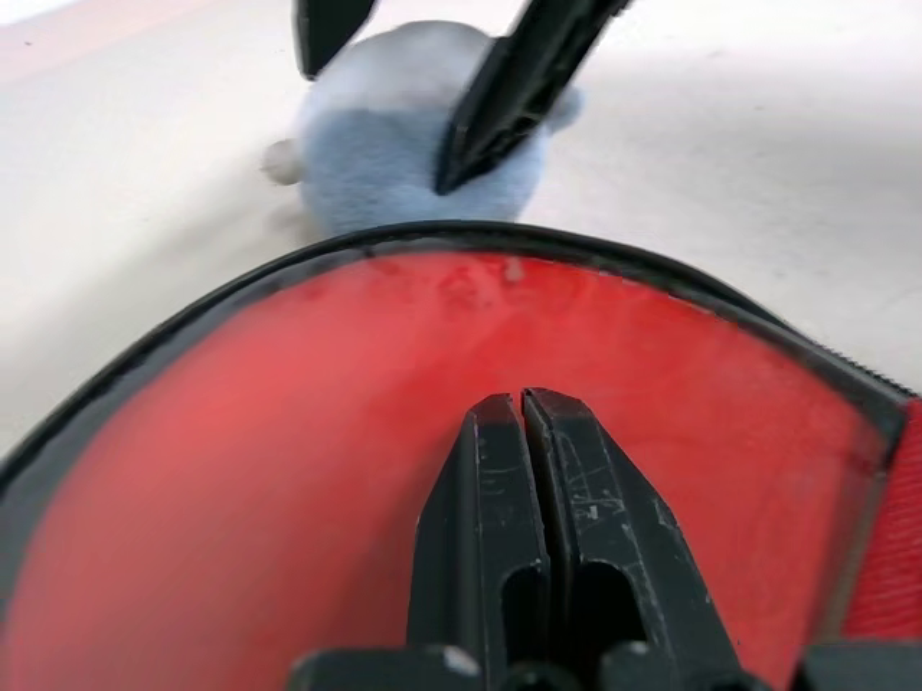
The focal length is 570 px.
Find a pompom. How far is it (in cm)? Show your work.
Position in the image: (382, 160)
Endpoints: (316, 80), (523, 208)
Size in the image = √((523 - 316)² + (208 - 80)²) = 243 px
Physical size ≈ 7.4 cm
Depth = focal length × physical size / size in the image = 570 × 7.4 / 243 = 17.4 cm
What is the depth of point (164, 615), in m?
0.105
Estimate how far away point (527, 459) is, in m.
0.077
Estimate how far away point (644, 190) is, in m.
0.223
